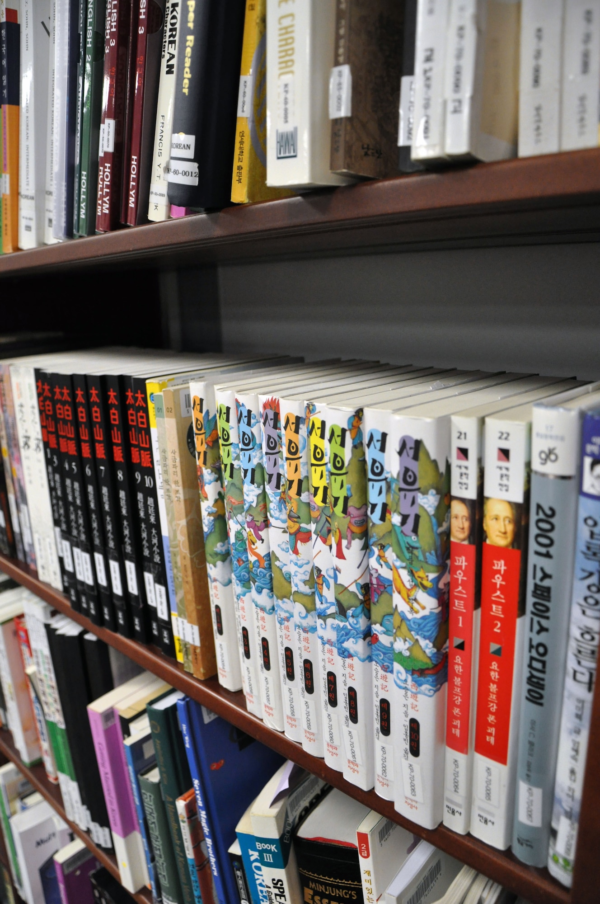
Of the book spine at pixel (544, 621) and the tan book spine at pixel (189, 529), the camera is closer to the book spine.
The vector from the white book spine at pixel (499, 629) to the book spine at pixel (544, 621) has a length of 0.03 meters.
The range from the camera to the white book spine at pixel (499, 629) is 0.41 meters.
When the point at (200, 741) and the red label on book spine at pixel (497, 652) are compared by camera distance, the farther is the point at (200, 741).
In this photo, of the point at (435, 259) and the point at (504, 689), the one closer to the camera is the point at (504, 689).
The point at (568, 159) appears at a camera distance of 0.35 meters.
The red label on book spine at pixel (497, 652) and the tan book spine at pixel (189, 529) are 0.27 meters apart.
